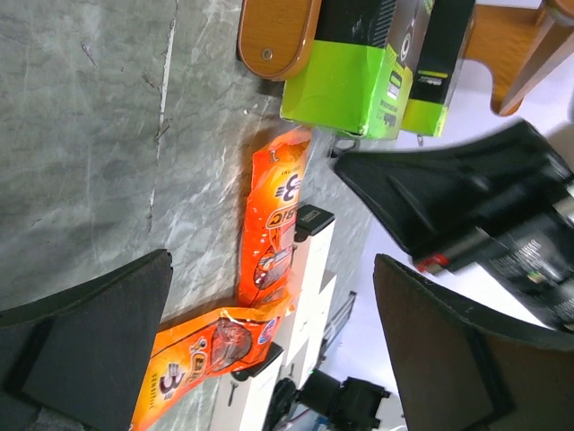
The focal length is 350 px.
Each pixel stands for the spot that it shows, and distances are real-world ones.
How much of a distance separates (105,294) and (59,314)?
17 millimetres

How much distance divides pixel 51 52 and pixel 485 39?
0.60 m

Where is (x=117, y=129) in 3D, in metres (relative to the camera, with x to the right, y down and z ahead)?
(-0.072, -0.037, 0.148)

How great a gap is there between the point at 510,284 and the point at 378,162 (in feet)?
0.40

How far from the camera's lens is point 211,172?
214 millimetres

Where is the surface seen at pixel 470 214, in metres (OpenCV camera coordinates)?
(0.113, -0.002, 0.214)

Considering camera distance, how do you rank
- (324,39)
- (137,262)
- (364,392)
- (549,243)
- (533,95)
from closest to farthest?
(137,262)
(324,39)
(549,243)
(364,392)
(533,95)

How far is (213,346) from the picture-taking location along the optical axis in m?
0.25

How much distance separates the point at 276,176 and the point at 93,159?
0.12 metres

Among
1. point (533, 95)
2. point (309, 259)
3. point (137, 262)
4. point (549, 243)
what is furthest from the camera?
point (533, 95)

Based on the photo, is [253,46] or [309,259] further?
[309,259]

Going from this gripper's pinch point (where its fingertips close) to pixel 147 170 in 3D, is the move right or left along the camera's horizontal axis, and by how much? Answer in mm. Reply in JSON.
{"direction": "left", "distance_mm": 61}

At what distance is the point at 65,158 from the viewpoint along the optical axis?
0.13 metres

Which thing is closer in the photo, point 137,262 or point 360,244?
point 137,262

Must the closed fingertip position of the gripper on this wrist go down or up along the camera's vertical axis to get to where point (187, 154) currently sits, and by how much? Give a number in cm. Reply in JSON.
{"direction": "up", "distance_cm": 5.2}

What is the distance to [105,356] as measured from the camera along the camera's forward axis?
3.76 inches

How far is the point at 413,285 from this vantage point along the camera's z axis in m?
0.10

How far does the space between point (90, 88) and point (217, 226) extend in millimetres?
123

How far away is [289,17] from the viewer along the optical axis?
18.0cm

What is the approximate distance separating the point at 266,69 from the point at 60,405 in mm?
174

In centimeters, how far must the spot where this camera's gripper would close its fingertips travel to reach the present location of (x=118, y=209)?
7.6

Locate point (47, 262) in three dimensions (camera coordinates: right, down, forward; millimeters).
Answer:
(-97, 18, 141)

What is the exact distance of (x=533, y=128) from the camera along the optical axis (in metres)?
0.21

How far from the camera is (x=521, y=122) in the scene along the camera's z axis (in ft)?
0.72

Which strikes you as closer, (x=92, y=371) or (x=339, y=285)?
(x=92, y=371)

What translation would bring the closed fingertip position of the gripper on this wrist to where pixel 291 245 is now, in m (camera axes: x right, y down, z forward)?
(0.010, 0.006, 0.153)

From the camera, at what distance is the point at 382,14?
0.17 metres
